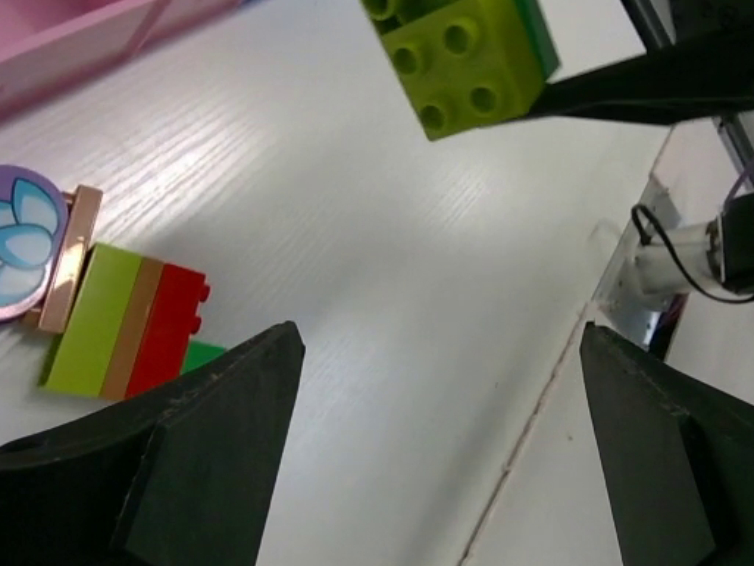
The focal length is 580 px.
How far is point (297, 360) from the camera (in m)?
0.15
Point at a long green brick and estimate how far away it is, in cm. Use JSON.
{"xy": [84, 349], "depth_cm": 23.5}
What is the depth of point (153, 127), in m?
0.30
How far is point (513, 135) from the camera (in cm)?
49.9
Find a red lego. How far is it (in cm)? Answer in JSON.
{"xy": [182, 287], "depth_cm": 26.6}
